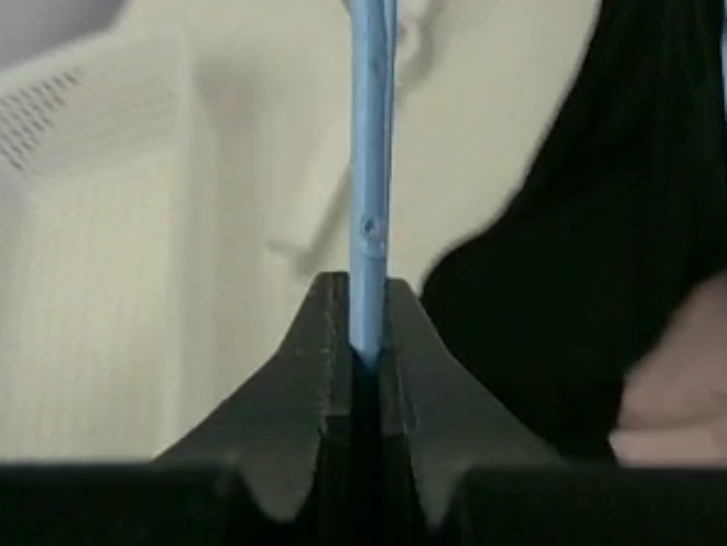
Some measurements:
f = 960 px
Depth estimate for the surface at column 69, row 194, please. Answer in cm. 78.7 cm
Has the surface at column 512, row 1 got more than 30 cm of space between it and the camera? Yes
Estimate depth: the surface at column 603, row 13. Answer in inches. 19.6 in
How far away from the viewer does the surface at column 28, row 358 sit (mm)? 728 mm
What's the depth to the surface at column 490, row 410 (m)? 0.094 m
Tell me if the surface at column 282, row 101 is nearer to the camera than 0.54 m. No
